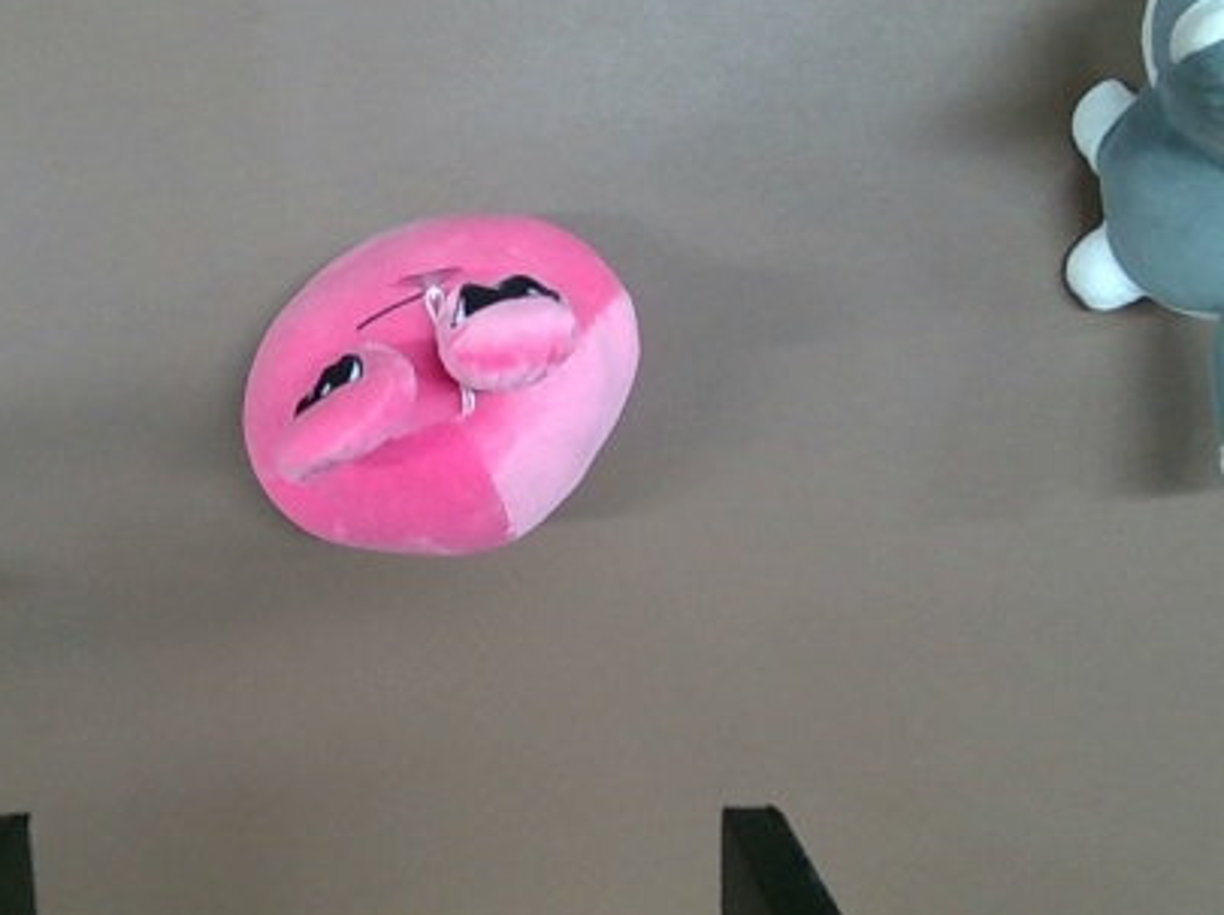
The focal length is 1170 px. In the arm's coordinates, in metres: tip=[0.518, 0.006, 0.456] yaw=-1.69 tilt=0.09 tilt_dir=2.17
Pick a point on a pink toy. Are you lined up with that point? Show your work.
Pink toy: pixel (442, 406)
Where the gripper would land: (476, 420)
Gap right in the picture ≈ -0.013 m
Gap up in the picture ≈ 0.008 m
Picture right, in the arm's axes = (cos(yaw), sin(yaw)) = (cos(-1.69), sin(-1.69)) = (-0.119, -0.993)
Picture up, in the arm's axes = (-sin(yaw), cos(yaw)) = (0.993, -0.119)
Move = gap right * picture right + gap up * picture up = -0.013 * (-0.119, -0.993) + 0.008 * (0.993, -0.119) = (0.009, 0.012) m
New position = tip + move = (0.518, 0.006) + (0.009, 0.012) = (0.527, 0.018) m
Length of the move = sqrt(0.009^2 + 0.012^2) = 0.015 m
Lined up (within 0.02 m)? 0.015 < 0.02, so yes
